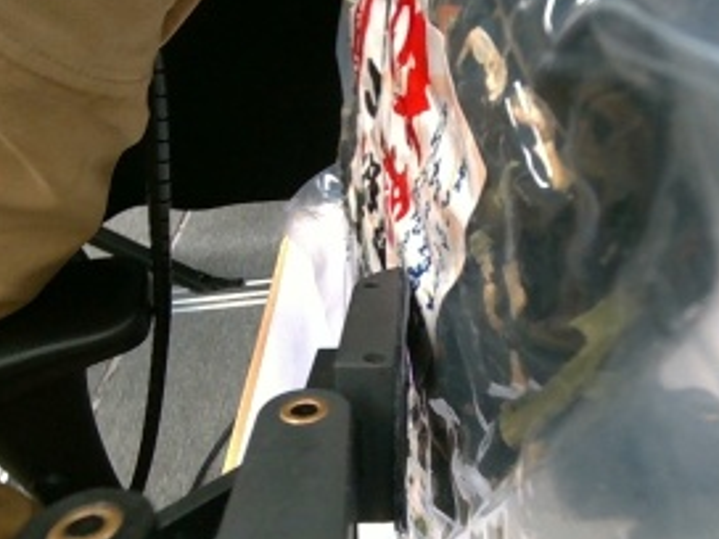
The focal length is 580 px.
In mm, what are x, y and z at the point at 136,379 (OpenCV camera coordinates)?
(-477, 238, 1293)

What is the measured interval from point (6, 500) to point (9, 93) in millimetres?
258

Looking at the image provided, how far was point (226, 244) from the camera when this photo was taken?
1573mm

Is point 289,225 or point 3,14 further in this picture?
point 289,225

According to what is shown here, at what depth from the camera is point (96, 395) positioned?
4.200ft

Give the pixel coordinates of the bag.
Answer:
(656, 223)

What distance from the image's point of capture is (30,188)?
283 millimetres

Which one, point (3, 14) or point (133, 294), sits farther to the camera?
point (133, 294)

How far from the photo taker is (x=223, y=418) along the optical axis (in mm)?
1157

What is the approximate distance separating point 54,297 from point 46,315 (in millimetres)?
14

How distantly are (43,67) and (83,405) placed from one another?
23.2 centimetres

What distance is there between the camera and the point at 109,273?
1.200 ft

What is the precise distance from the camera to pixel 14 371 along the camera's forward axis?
329 mm

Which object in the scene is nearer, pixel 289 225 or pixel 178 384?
pixel 289 225

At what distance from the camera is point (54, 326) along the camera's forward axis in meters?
0.339

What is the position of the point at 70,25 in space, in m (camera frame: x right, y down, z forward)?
(-0.112, -0.096, 0.238)

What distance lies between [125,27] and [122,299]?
0.531 feet

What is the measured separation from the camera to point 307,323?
323 mm
